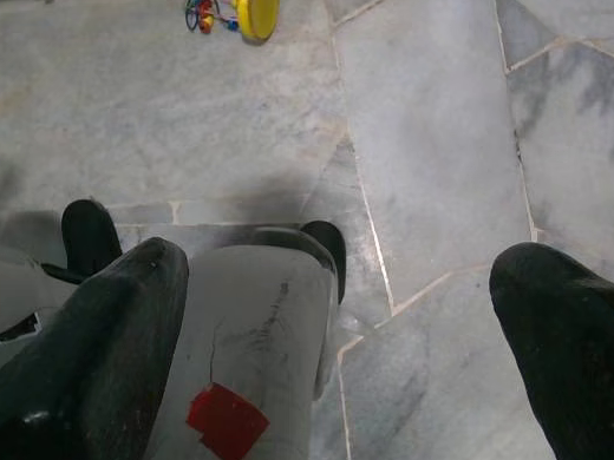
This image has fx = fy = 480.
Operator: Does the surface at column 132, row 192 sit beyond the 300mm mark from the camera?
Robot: Yes
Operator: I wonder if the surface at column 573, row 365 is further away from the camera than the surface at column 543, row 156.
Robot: No
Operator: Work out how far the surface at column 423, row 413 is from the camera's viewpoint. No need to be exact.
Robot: 608mm
